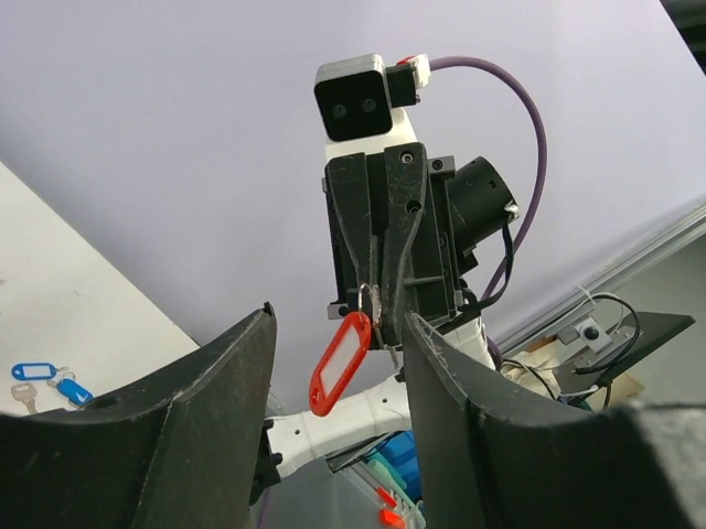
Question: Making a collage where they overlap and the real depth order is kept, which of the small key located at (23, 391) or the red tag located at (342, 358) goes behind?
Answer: the small key

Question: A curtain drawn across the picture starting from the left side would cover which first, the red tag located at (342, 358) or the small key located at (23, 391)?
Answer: the small key

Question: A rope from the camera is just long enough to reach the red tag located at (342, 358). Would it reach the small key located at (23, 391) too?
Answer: no

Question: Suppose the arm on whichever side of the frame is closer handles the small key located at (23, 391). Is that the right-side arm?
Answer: no

